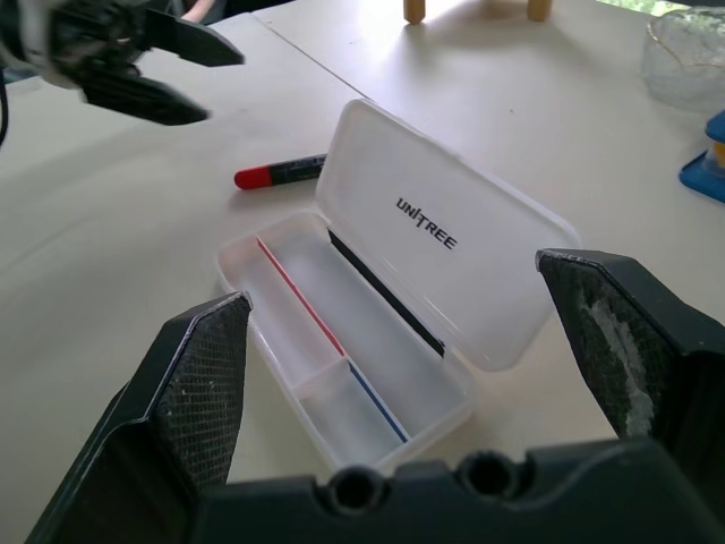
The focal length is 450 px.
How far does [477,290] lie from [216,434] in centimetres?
17.5

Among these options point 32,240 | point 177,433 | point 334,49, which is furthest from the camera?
point 334,49

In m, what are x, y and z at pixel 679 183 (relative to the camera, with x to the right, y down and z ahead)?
(0.279, -0.077, 0.382)

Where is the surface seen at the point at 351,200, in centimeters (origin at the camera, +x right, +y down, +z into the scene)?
(-0.3, -4.8, 29.9)

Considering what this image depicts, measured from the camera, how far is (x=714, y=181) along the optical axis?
339mm

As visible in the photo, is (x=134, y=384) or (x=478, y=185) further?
(x=478, y=185)

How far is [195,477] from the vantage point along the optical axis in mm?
66

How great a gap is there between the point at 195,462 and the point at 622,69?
62.3 centimetres

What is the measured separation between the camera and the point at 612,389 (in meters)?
0.07

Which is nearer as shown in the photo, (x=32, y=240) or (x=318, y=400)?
(x=318, y=400)

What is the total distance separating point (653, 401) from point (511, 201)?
16.2 cm

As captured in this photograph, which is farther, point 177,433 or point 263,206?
point 263,206

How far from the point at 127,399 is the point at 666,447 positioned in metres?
0.08

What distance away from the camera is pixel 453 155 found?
23.6 cm

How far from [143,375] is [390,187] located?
223 millimetres

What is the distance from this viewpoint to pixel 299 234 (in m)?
0.35

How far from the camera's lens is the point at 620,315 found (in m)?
0.07

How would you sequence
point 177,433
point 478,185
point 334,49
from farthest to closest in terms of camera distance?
point 334,49
point 478,185
point 177,433

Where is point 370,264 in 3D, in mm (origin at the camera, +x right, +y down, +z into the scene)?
(9, -5, 285)

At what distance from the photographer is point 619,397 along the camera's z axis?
72mm

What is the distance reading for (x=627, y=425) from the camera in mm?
70

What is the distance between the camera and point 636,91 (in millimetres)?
483

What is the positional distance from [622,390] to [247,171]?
354 millimetres
